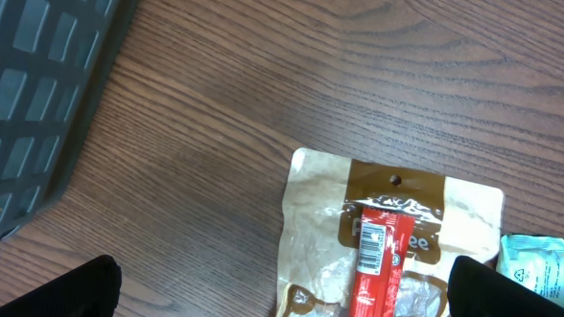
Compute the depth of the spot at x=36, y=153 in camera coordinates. 19 centimeters.
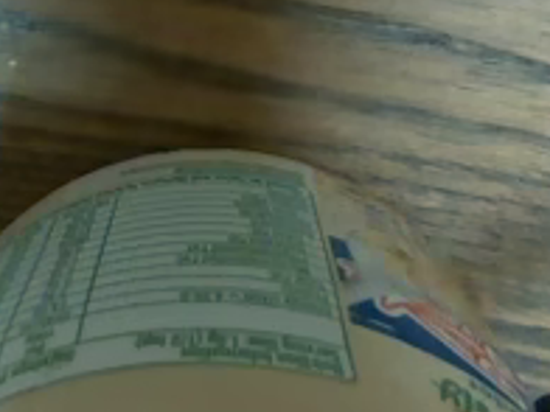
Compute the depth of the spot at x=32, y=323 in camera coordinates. 8 centimeters.
